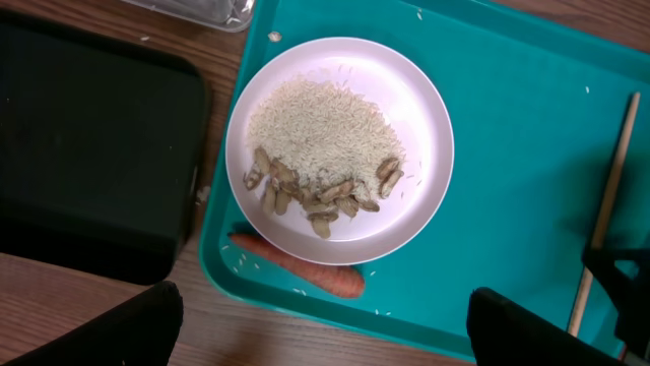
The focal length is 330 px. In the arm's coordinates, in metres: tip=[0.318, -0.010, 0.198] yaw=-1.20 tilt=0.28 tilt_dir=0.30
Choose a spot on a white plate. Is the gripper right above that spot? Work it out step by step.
White plate: pixel (352, 60)
Where the gripper would land: (320, 185)
Offset right in the picture ~ 0.025 m
Offset up in the picture ~ 0.103 m
Picture right, in the arm's axes = (cos(yaw), sin(yaw)) = (cos(-1.20), sin(-1.20)) = (0.362, -0.932)
Picture up, in the arm's axes = (-sin(yaw), cos(yaw)) = (0.932, 0.362)
Move = offset right * picture right + offset up * picture up = 0.025 * (0.362, -0.932) + 0.103 * (0.932, 0.362) = (0.105, 0.014) m
New position = tip + move = (0.318, -0.010) + (0.105, 0.014) = (0.423, 0.004) m
Distance to move = sqrt(0.105**2 + 0.014**2) = 0.106 m
Lined up (within 0.02 m)? 0.106 >= 0.02, so no
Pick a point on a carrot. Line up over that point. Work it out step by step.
Carrot: pixel (337, 279)
Where the gripper would land: (320, 185)
Offset right in the picture ~ 0.016 m
Offset up in the picture ~ -0.082 m
Picture right, in the arm's axes = (cos(yaw), sin(yaw)) = (cos(-1.20), sin(-1.20)) = (0.362, -0.932)
Picture up, in the arm's axes = (-sin(yaw), cos(yaw)) = (0.932, 0.362)
Move = offset right * picture right + offset up * picture up = 0.016 * (0.362, -0.932) + (-0.082) * (0.932, 0.362) = (-0.071, -0.045) m
New position = tip + move = (0.318, -0.010) + (-0.071, -0.045) = (0.247, -0.055) m
Distance to move = sqrt((-0.071)**2 + (-0.045)**2) = 0.084 m
Lined up to begin with (within 0.02 m)? 0.084 >= 0.02, so no
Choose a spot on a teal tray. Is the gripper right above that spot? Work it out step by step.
Teal tray: pixel (535, 81)
Where the gripper would land: (320, 185)
Offset right in the picture ~ 0.182 m
Offset up in the picture ~ 0.090 m
Picture right, in the arm's axes = (cos(yaw), sin(yaw)) = (cos(-1.20), sin(-1.20)) = (0.362, -0.932)
Picture up, in the arm's axes = (-sin(yaw), cos(yaw)) = (0.932, 0.362)
Move = offset right * picture right + offset up * picture up = 0.182 * (0.362, -0.932) + 0.090 * (0.932, 0.362) = (0.150, -0.137) m
New position = tip + move = (0.318, -0.010) + (0.150, -0.137) = (0.468, -0.147) m
Distance to move = sqrt(0.150**2 + (-0.137)**2) = 0.203 m
Lined up (within 0.02 m)? 0.203 >= 0.02, so no
